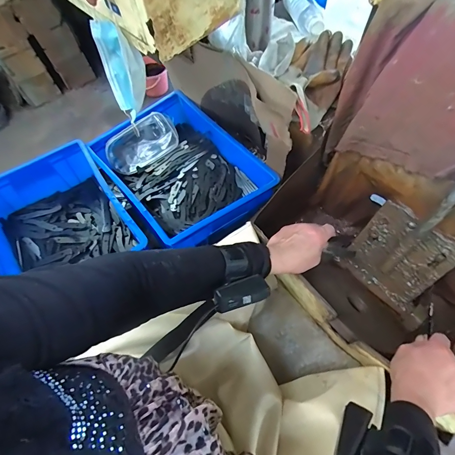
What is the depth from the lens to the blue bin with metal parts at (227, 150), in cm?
76.9
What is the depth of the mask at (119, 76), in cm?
55.2
